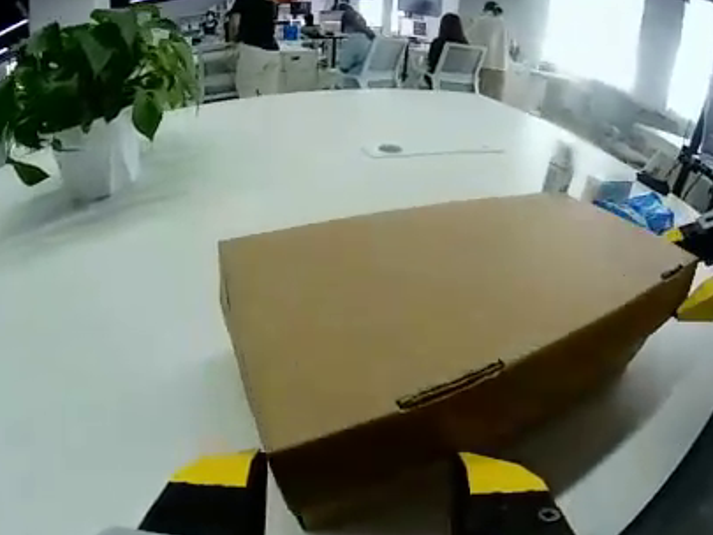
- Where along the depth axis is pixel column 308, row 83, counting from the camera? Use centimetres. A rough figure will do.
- 279 cm
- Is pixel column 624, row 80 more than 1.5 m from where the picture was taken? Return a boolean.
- true
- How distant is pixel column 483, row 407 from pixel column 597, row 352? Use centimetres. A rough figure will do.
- 7 cm
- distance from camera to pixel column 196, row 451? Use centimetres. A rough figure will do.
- 20 cm
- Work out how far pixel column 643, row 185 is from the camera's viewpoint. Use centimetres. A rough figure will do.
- 67 cm
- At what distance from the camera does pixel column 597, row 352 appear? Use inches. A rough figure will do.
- 6 in
